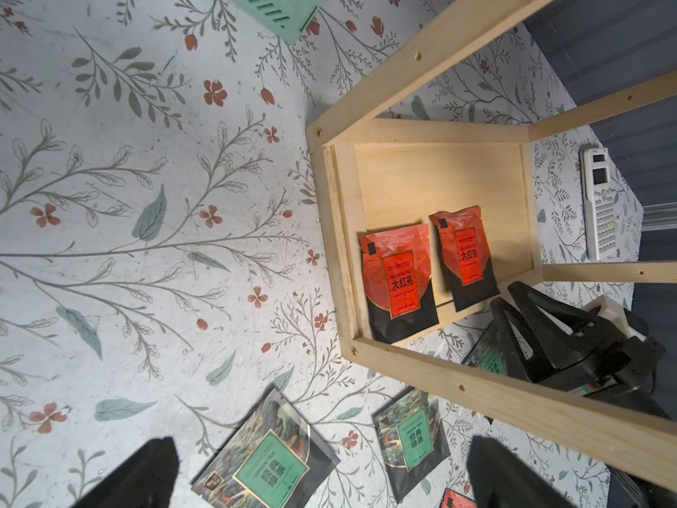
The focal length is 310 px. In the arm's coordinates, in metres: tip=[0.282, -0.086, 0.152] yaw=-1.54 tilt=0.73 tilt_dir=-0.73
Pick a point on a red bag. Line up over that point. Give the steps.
Red bag: pixel (397, 270)
Going straight down, the gripper lands at: (213, 362)
Offset right in the picture ≈ 0.144 m
Offset up in the picture ≈ 0.062 m
Picture right, in the arm's axes = (cos(yaw), sin(yaw)) = (cos(-1.54), sin(-1.54)) = (0.031, -1.000)
Picture up, in the arm's axes = (-sin(yaw), cos(yaw)) = (1.000, 0.031)
Move = offset right · picture right + offset up · picture up = 0.144 · (0.031, -1.000) + 0.062 · (1.000, 0.031) = (0.066, -0.142) m
New position = tip + move = (0.282, -0.086) + (0.066, -0.142) = (0.348, -0.228) m
Length of the move = √(0.066² + (-0.142)²) = 0.157 m
Lined up before the move (within 0.02 m)? 0.157 ≥ 0.02, so no
